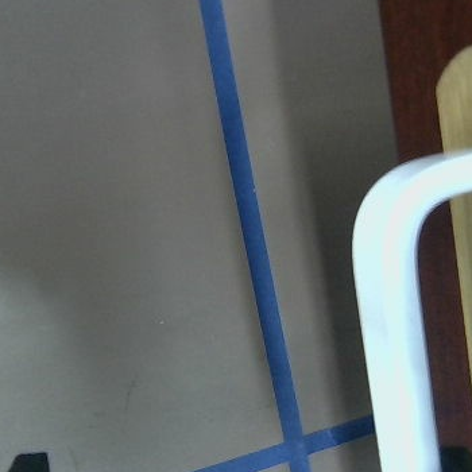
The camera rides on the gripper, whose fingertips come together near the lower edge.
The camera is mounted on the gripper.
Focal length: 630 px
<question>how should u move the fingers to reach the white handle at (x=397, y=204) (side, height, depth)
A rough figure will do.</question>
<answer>Right 1 in, then up 3 in, then back 1 in.</answer>
